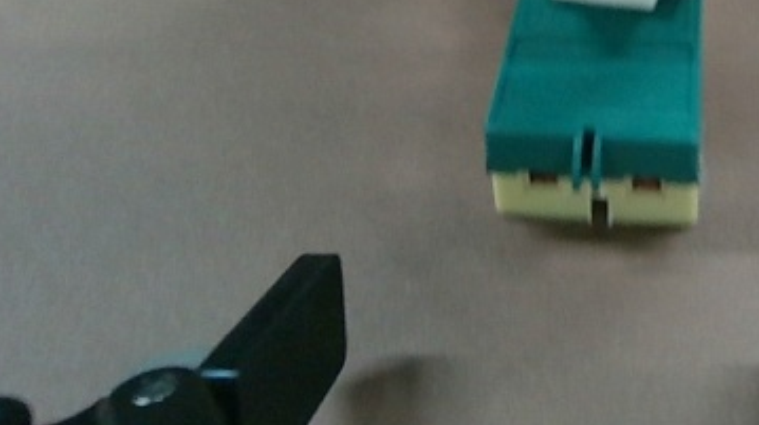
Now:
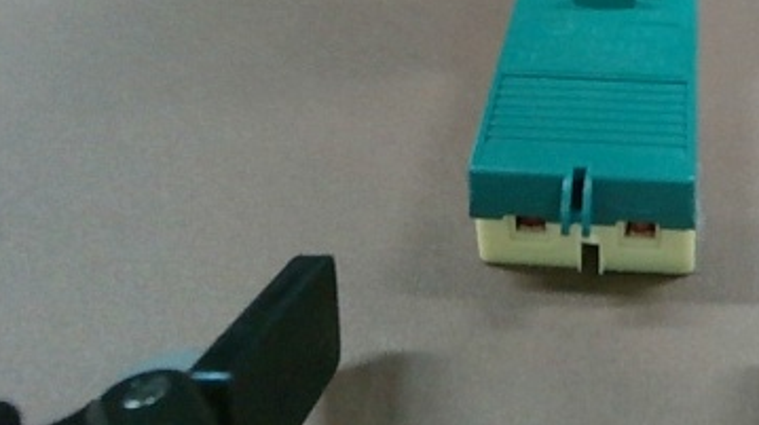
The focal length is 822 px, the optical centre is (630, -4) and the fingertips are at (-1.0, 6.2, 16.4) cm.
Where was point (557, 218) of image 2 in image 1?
[568, 173]
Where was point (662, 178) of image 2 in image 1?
[667, 139]
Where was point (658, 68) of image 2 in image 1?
[664, 31]
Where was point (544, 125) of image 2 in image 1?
[555, 87]
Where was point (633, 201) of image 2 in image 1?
[639, 161]
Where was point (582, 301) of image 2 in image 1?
[591, 250]
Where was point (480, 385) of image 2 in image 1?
[496, 338]
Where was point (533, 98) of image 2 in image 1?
[545, 60]
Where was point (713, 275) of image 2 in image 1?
[715, 226]
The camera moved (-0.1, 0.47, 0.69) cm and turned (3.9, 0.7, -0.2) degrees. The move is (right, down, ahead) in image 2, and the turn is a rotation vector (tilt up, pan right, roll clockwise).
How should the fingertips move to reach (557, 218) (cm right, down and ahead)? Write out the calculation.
In image 1: (568, 173)
Lens distortion: small, but there's too little parallax to triangulate reliably
Depth by eye: about 15.7 cm
Right of the camera = (x - centre x) * depth / focal length = (557 - 630) * 15.7 / 822 = -1.4 cm
Down from the camera = (y - centre y) * depth / focal length = (218 - (-4)) * 15.7 / 822 = 4.2 cm
Offset = (right, down, depth) - fingertips = (-1.4, 4.2, 15.7) - (-1.0, 6.2, 16.4) = (-0.4, -2.0, -0.7) cm
Between the fingers? no
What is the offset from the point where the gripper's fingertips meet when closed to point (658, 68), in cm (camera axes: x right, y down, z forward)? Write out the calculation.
In image 1: (664, 31)
Lens distortion: small
With the camera's turn undone = (664, 31) rotated by (-3.9, -0.7, 0.2) degrees = (654, 87)
Parallax in y = 87 - 68 = 19 px
Pixels from centre = 87 - (-4) = 91 px
Depth = (focal length * move down - pixels from centre * move ahead) / parallax = (822 * 0.47 - 91 * 0.69) / 19 = (386.34 - 62.79) / 19 = 323.55 / 19 = 17.0 cm
Right of the camera = (x - centre x) * depth / focal length = (658 - 630) * 17.0 / 822 = 0.6 cm
Down from the camera = (y - centre y) * depth / focal length = (68 - (-4)) * 17.0 / 822 = 1.5 cm
Offset = (right, down, depth) - fingertips = (0.6, 1.5, 17.0) - (-1.0, 6.2, 16.4) = (1.6, -4.7, 0.6) cm
Between the fingers? no
